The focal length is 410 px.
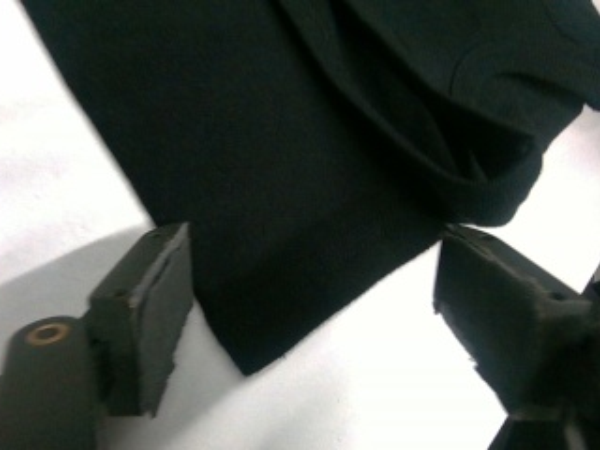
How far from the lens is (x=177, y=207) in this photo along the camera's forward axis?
0.112 m

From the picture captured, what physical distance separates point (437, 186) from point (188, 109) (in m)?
0.081

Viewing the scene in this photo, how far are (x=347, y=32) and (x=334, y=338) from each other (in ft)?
0.381

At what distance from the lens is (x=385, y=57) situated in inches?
6.15

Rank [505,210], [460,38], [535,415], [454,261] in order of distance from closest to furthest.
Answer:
[535,415] < [454,261] < [505,210] < [460,38]

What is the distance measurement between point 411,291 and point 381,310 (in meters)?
0.016

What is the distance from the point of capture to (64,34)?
0.355 ft

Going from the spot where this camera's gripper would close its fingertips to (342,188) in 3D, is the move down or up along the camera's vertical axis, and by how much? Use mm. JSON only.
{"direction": "up", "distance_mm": 20}

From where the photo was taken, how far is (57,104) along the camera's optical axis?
10.4 centimetres

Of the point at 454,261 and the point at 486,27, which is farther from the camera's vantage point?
the point at 486,27

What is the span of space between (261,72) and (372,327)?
93 millimetres

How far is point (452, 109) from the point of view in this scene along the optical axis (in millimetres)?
141

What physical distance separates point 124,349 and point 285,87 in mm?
105

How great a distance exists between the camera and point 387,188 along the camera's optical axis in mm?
150

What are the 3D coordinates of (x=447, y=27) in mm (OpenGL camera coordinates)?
(72, 97, -203)

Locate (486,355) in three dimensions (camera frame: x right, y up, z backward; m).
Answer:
(0.036, -0.025, -0.079)

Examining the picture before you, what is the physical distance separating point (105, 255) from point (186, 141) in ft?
0.131

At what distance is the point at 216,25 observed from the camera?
13.2cm

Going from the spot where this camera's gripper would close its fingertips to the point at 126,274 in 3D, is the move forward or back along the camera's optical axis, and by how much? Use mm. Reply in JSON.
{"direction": "back", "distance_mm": 45}

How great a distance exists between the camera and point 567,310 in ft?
0.209

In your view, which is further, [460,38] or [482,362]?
[460,38]

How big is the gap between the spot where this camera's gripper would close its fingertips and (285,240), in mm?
13

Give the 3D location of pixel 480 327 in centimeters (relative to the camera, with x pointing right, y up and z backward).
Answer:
(3.5, -2.0, -8.1)

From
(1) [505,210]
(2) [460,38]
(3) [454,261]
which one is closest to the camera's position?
(3) [454,261]

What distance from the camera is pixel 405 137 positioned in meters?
0.149

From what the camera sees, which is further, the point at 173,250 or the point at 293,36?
the point at 293,36

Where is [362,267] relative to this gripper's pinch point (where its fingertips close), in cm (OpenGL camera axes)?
(1.7, -0.6, -2.2)
